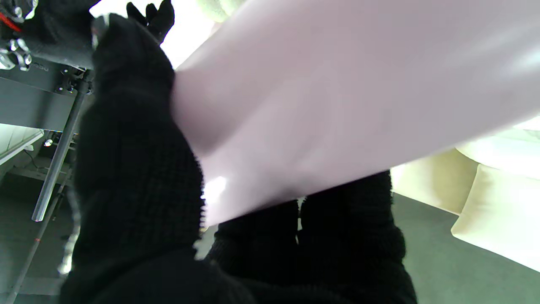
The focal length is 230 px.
Is the spot at pixel column 414, row 253 nearer the camera than the spot at pixel column 62, row 13 is? Yes or no?
no
I'd like to know the distance between the spot at pixel column 458, row 265 and the spot at pixel column 417, row 161.
8.4 in
What's the straight distance from the spot at pixel column 82, row 52 over to the spot at pixel column 24, row 263?
143.9 in
Of the two, the spot at pixel column 458, row 265 and the spot at pixel column 82, row 52, which is closest to the camera?
the spot at pixel column 82, row 52
Which one's nearer, the spot at pixel column 417, row 161 or the spot at pixel column 87, row 94?
the spot at pixel column 417, row 161
What's the distance between the spot at pixel column 87, row 94 and the spot at pixel column 414, row 253?
49.8 in
